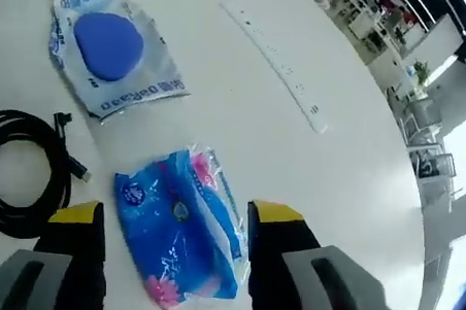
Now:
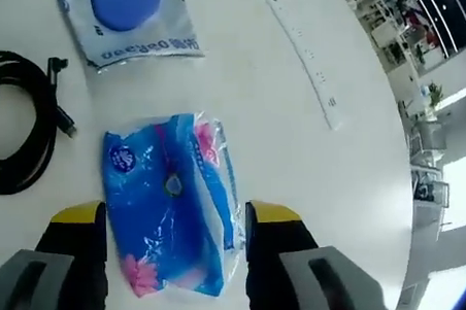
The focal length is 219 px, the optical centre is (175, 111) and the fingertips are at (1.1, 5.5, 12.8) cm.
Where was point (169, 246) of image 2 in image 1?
[184, 263]
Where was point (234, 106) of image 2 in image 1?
[224, 130]
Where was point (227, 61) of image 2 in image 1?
[211, 91]
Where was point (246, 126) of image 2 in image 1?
[238, 146]
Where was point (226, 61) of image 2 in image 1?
[210, 91]
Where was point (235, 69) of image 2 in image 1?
[220, 97]
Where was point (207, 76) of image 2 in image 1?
[196, 109]
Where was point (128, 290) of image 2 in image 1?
[153, 306]
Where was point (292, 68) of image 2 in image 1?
[272, 85]
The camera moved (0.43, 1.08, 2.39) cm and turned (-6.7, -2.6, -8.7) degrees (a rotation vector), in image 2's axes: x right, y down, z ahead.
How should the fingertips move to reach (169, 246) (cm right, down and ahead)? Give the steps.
Match in image 1: (184, 263)
Lens distortion: too large to triangulate
Estimated depth ~ 14.3 cm
Right of the camera ~ -0.4 cm
Down from the camera ~ 10.3 cm
From the fingertips = (right, down, depth) - fingertips = (-0.4, 10.3, 14.3) - (1.1, 5.5, 12.8) = (-1.5, 4.8, 1.5) cm
Between the fingers? no
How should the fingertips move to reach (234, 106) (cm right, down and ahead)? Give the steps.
Match in image 1: (224, 130)
Lens distortion: small
Without the rotation = (224, 130) rotated by (6.7, 2.6, 8.7) degrees = (233, 112)
Disparity in y = 112 - 106 = 6 px, too small to triangulate
Estimated depth ~ 23.2 cm
Right of the camera ~ 6.4 cm
Down from the camera ~ -0.5 cm
From the fingertips = (right, down, depth) - fingertips = (6.4, -0.5, 23.2) - (1.1, 5.5, 12.8) = (5.3, -6.0, 10.4) cm
Between the fingers? no
